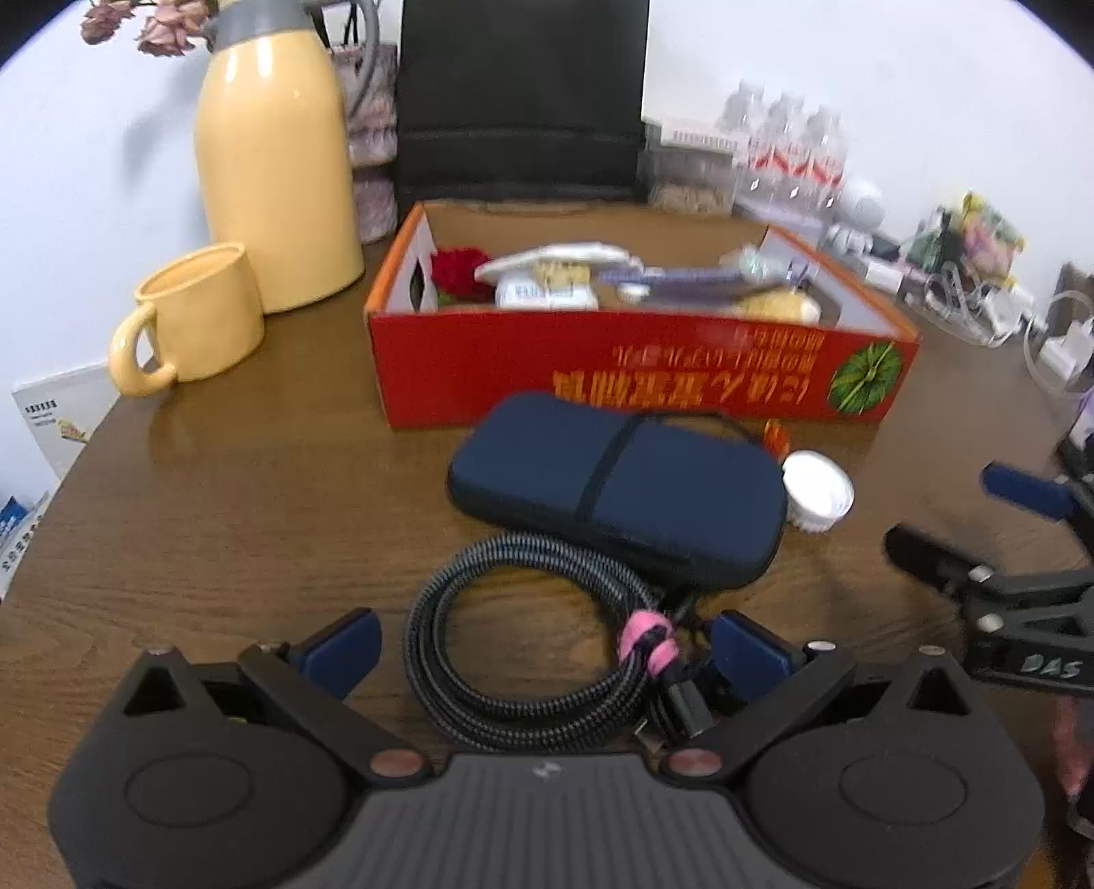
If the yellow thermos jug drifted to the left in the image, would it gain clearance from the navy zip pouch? Yes
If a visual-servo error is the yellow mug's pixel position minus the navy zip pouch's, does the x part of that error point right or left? Left
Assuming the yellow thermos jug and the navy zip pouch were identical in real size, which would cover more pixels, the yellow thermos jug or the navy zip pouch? The navy zip pouch
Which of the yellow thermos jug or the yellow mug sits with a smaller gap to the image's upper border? The yellow thermos jug
